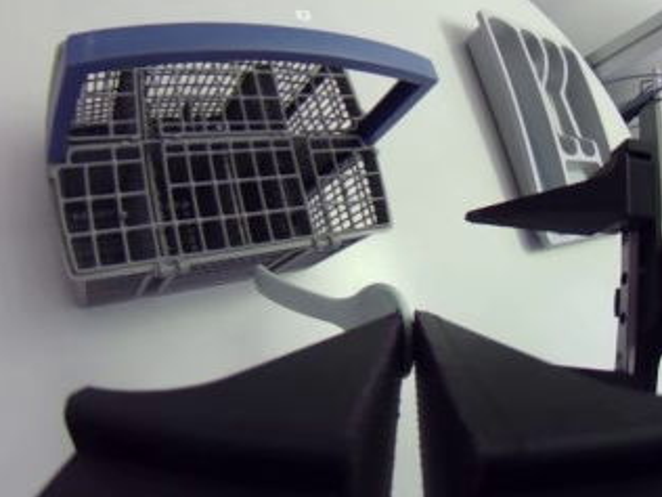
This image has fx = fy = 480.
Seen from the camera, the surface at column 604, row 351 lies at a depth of 24.3 in.
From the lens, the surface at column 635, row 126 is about 51.4 in away.
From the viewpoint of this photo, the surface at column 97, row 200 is 9.4 in away.
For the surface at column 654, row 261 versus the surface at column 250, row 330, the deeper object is the surface at column 250, row 330.
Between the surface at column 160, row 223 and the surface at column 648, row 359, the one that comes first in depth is the surface at column 648, row 359.
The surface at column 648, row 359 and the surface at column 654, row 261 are 1.9 in apart.
